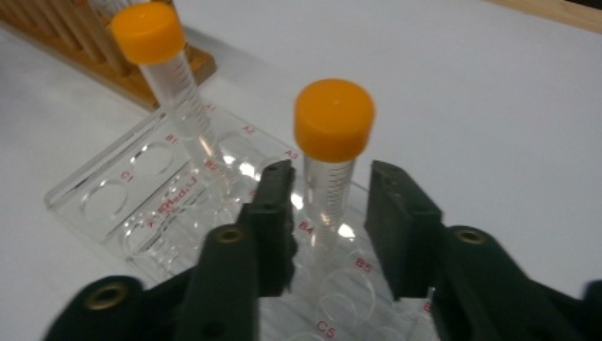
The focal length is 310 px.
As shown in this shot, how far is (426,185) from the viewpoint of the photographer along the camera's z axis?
205mm

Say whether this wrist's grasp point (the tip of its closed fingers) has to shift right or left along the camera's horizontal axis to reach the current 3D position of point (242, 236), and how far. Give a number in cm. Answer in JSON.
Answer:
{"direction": "left", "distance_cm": 2.2}

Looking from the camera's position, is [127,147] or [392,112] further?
[392,112]

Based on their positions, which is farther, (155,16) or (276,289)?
(155,16)

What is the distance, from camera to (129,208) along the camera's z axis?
4.71 inches

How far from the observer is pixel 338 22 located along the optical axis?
12.26 inches

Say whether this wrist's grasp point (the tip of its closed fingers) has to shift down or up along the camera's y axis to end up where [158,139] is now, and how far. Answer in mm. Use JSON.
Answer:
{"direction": "up", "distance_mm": 20}

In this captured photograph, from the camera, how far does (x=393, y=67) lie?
273mm

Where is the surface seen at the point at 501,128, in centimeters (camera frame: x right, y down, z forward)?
(15.3, -3.2, 23.3)

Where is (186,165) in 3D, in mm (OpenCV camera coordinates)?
(-48, -2, 131)

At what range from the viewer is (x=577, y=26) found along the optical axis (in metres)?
0.340

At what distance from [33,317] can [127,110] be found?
14.9 centimetres

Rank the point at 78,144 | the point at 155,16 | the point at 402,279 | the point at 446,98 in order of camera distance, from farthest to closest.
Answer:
the point at 446,98 > the point at 78,144 > the point at 155,16 > the point at 402,279

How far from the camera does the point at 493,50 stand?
287 mm

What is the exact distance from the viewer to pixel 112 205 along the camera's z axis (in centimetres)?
12.0

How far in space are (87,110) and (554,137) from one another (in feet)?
1.177

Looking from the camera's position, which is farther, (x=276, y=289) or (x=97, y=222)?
(x=97, y=222)

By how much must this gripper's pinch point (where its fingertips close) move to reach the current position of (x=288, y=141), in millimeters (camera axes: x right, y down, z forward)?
(-17, -27, 113)

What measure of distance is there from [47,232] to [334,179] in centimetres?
19.2

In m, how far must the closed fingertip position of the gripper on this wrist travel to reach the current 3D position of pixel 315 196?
0.028

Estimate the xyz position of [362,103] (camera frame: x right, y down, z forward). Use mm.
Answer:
(16, -17, 78)

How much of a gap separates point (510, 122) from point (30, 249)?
1.100ft

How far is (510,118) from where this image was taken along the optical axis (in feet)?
0.783

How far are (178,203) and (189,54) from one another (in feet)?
0.559

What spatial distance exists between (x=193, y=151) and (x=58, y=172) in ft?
0.462

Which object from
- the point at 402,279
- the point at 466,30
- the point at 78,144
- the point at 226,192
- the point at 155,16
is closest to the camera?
the point at 402,279

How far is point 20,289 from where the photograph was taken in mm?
167
